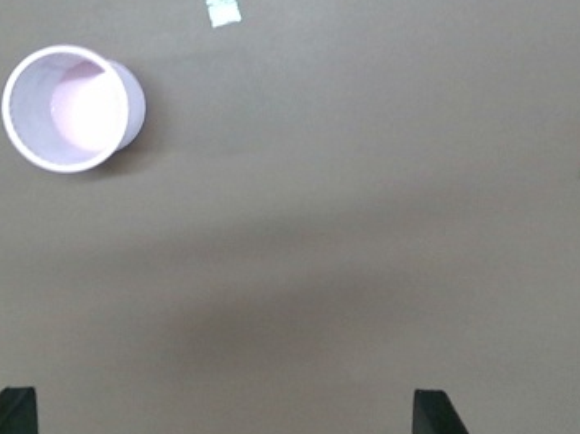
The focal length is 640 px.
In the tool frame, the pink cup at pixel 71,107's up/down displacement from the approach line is 8 cm up.
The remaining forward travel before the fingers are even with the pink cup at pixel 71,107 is 38 cm.
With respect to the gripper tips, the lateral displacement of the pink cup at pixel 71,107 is 16 cm to the left.
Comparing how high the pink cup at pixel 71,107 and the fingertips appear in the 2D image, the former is higher.
